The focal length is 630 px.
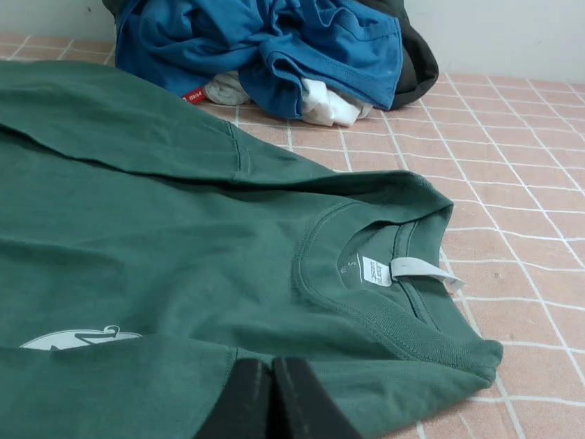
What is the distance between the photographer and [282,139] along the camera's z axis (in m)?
0.559

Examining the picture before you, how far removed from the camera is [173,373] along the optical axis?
0.289 meters

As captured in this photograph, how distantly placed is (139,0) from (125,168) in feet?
0.694

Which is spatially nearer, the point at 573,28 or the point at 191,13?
the point at 191,13

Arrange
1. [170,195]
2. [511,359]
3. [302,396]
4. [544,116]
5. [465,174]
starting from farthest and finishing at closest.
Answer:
1. [544,116]
2. [465,174]
3. [170,195]
4. [511,359]
5. [302,396]

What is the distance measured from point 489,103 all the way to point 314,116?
21.7 cm

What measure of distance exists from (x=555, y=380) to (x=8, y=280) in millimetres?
298

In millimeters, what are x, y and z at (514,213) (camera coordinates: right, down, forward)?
(167, -4, 492)

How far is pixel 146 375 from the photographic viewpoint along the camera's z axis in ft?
0.935

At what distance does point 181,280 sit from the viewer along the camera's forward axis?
0.351 meters

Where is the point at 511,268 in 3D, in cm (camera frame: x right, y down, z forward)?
(14.4, 3.3, 42.9)

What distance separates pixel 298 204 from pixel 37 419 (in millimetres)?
226

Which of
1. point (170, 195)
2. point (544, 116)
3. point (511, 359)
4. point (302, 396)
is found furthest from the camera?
point (544, 116)

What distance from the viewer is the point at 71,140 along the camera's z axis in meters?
0.457

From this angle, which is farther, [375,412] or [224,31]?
[224,31]

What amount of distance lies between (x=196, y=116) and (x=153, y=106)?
1.42 inches

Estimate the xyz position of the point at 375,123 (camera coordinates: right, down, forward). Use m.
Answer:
(0.078, -0.091, 0.611)

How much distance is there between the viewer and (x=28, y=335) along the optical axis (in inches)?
12.10

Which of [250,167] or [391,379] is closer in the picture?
[391,379]

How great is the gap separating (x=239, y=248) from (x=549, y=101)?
1.551ft

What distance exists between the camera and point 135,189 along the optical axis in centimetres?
42.7

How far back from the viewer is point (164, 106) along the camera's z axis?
0.498 m

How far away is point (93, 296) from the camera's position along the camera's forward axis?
33.7 cm
